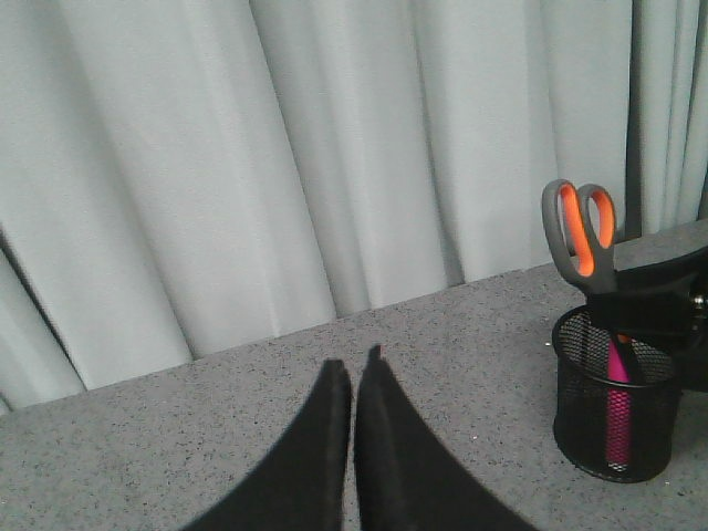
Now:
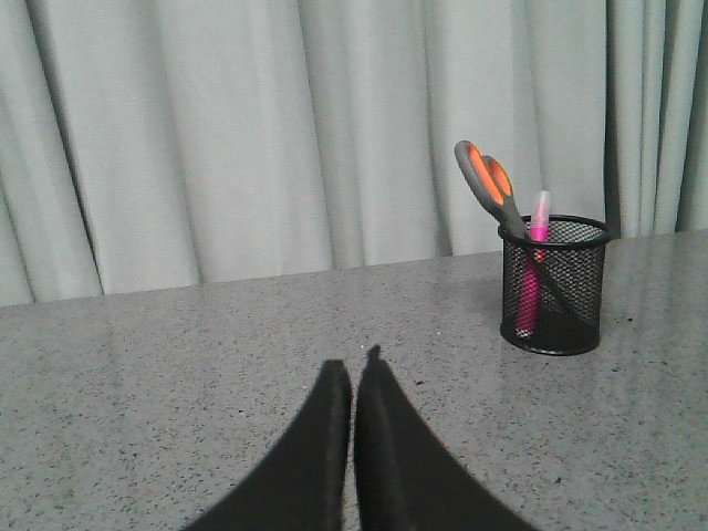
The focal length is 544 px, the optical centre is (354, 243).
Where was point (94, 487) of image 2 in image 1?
out of view
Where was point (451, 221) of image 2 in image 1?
[462, 250]
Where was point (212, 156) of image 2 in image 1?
[183, 219]
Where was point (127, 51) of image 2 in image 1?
[58, 129]
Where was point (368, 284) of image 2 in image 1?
[381, 349]
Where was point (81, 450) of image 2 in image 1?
out of view
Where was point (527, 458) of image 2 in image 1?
out of view
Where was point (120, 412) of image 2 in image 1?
out of view
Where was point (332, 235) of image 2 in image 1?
[331, 281]
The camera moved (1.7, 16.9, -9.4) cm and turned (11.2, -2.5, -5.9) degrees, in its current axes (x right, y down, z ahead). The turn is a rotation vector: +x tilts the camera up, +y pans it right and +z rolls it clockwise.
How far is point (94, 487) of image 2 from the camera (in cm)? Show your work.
Same point in image 1: out of view, so can't triangulate
Depth by eye ~ 33.0 cm
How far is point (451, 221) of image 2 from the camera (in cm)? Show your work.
Same point in image 1: (462, 250)
Lens distortion: small
Without the rotation = (462, 250) rotated by (-11.2, 2.5, 5.9) degrees = (483, 371)
Shift in y = 371 - 221 = 150 px
Pixels from centre = 371 - 243 = 128 px
Depth = (focal length * move down - pixels from centre * move ahead) / shift = (544 * 16.9 - 128 * (-9.4)) / 150 = (9193.6 - (-1203.2)) / 150 = 10396.8 / 150 = 69.3 cm
